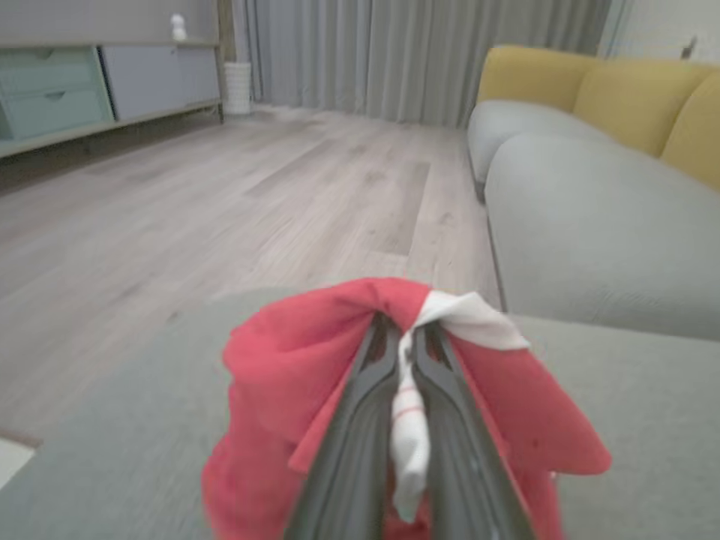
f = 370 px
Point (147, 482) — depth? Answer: 200 millimetres
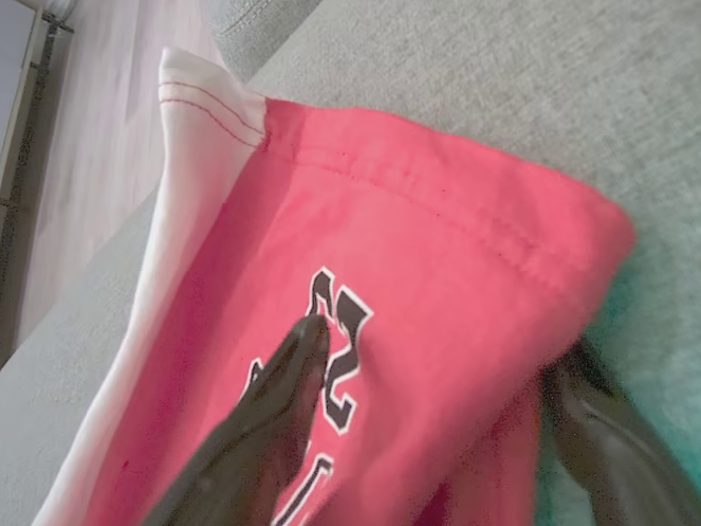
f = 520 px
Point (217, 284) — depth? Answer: 171 millimetres
